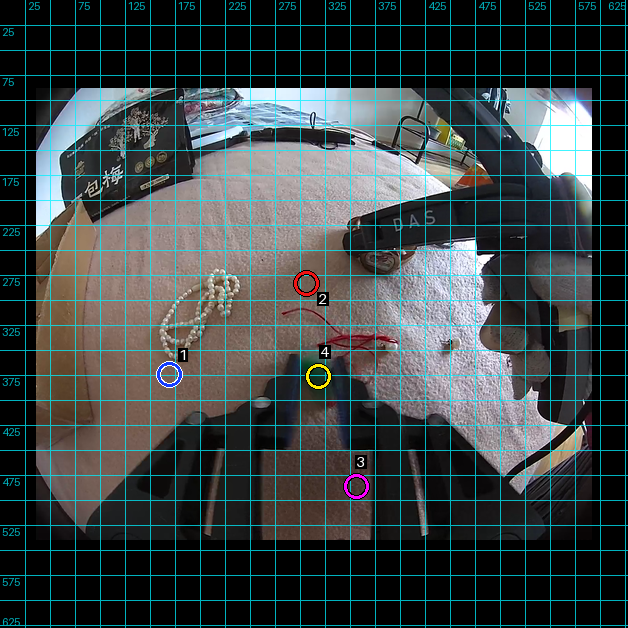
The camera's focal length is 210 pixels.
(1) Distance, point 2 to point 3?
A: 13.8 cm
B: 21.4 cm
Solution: A: 13.8 cm
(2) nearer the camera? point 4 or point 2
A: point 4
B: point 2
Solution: A: point 4
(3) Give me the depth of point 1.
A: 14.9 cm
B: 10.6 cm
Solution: B: 10.6 cm
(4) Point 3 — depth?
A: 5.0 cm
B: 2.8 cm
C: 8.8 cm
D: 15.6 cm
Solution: C: 8.8 cm
